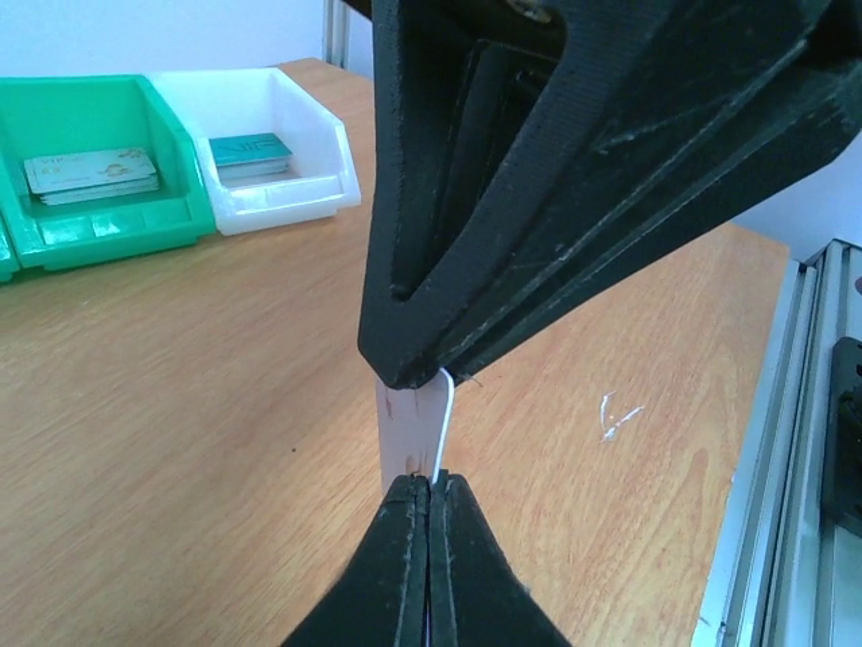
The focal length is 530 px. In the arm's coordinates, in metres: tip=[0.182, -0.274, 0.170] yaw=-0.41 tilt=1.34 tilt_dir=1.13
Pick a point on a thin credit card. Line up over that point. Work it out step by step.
Thin credit card: pixel (414, 417)
Where the gripper would land: (430, 506)
Gap right in the image ~ -0.005 m
Gap up in the image ~ 0.013 m
Image right, in the arm's axes = (cos(yaw), sin(yaw)) = (cos(-0.41), sin(-0.41)) = (0.917, -0.399)
Image up, in the arm's axes = (-sin(yaw), cos(yaw)) = (0.399, 0.917)
Move = gap right * image right + gap up * image up = -0.005 * (0.917, -0.399) + 0.013 * (0.399, 0.917) = (0.001, 0.014) m
Target = tip + move = (0.182, -0.274) + (0.001, 0.014) = (0.183, -0.260) m
Length of the move = sqrt(0.001**2 + 0.014**2) = 0.014 m
Lined up already (within 0.02 m)? 0.014 < 0.02, so yes
